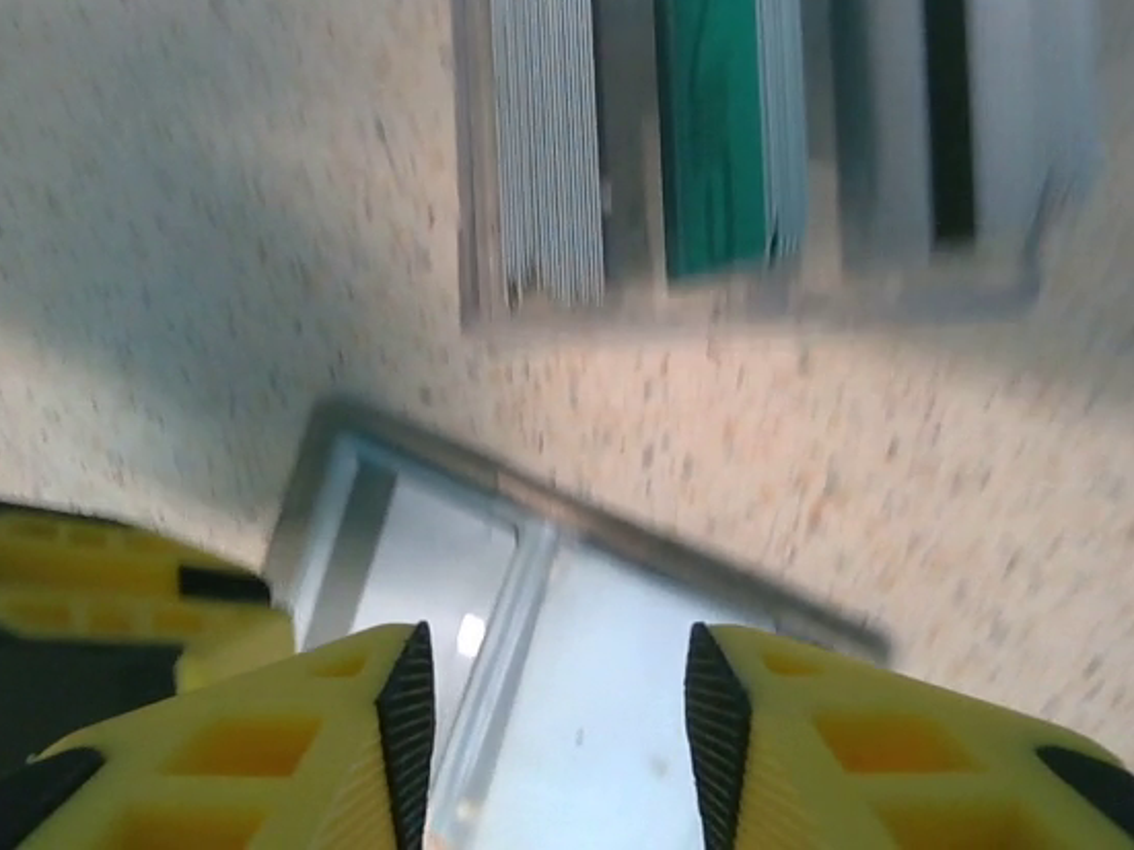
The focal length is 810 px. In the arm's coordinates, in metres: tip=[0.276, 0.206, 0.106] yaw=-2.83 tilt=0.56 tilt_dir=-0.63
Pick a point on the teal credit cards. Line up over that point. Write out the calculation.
Teal credit cards: at (711, 68)
Going straight down, the gripper lands at: (713, 500)
Offset right in the picture ≈ 0.009 m
Offset up in the picture ≈ 0.085 m
Picture right, in the arm's axes = (cos(yaw), sin(yaw)) = (cos(-2.83), sin(-2.83)) = (-0.952, -0.307)
Picture up, in the arm's axes = (-sin(yaw), cos(yaw)) = (0.307, -0.952)
Move = offset right × picture right + offset up × picture up = 0.009 × (-0.952, -0.307) + 0.085 × (0.307, -0.952) = (0.018, -0.084) m
Goal = tip + move = (0.276, 0.206) + (0.018, -0.084) = (0.294, 0.122) m
Distance to move = √(0.018² + (-0.084)²) = 0.086 m
Lined up already (within 0.02 m)? 0.086 ≥ 0.02, so no
